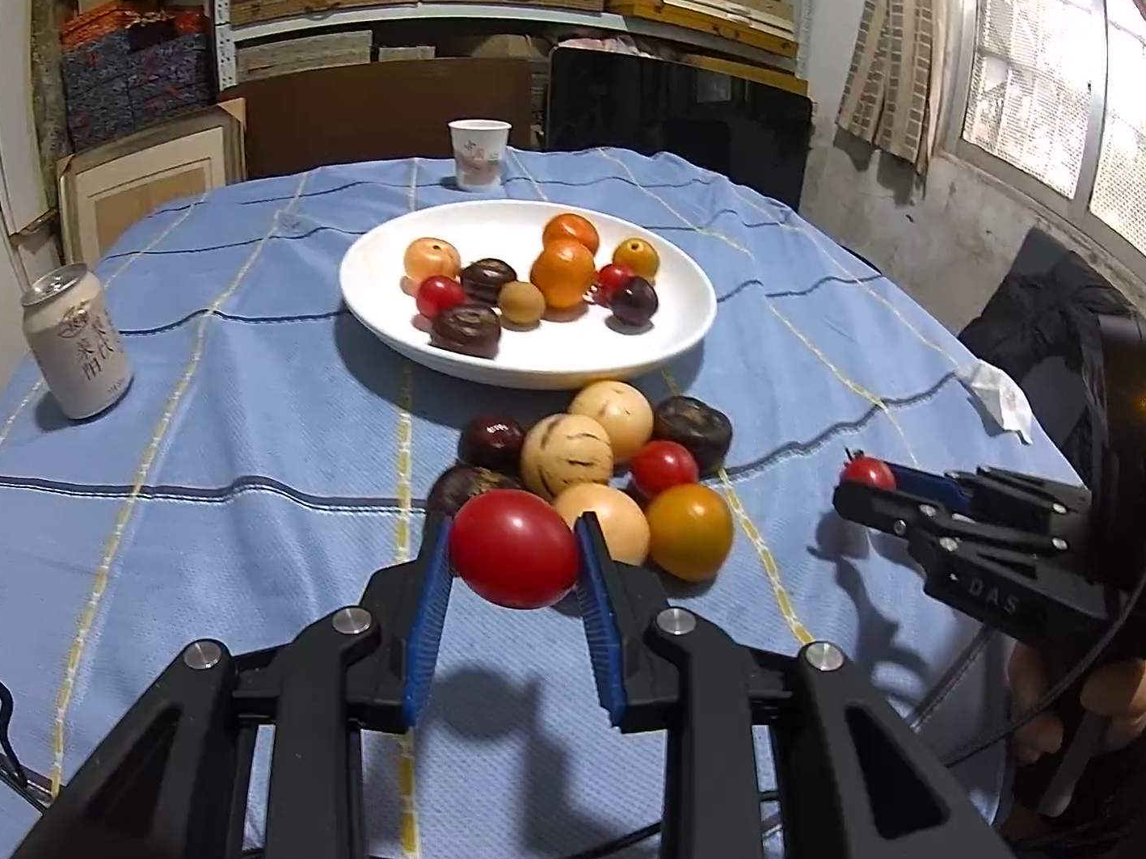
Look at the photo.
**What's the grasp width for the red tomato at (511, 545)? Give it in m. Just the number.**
0.030

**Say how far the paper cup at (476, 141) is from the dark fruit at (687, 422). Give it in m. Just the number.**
0.442

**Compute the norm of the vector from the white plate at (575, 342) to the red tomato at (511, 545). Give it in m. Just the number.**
0.217

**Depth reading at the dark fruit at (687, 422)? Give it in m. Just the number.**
0.236

